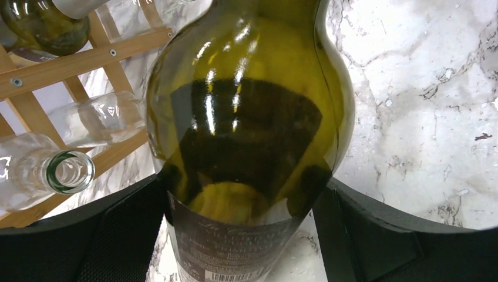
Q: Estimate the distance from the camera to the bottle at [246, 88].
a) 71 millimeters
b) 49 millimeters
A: a
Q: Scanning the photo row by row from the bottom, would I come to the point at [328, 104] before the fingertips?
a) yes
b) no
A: b
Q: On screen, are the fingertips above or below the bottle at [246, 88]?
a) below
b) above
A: a
